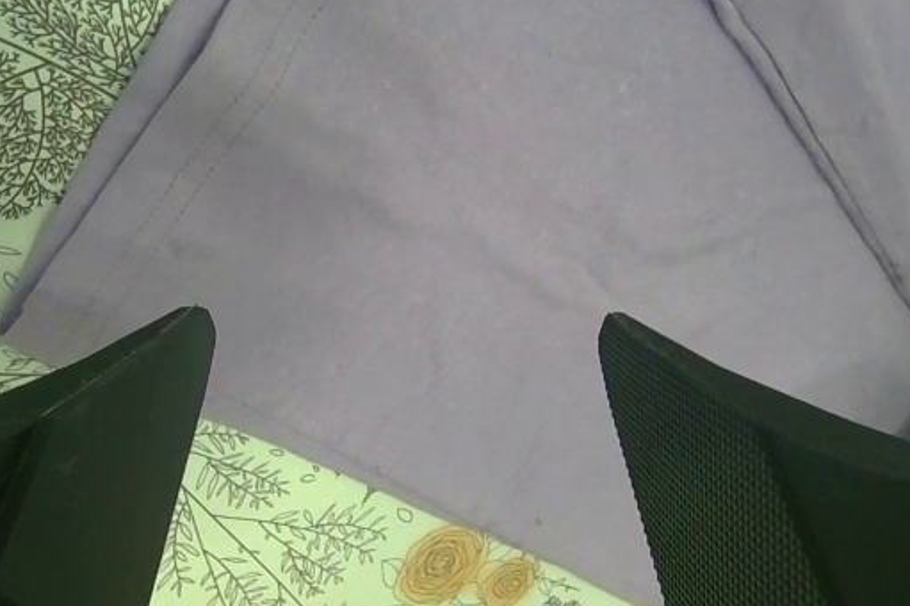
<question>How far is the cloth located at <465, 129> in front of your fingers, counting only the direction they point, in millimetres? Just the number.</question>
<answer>82</answer>
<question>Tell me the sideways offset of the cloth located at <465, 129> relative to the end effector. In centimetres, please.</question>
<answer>right by 1.9</answer>
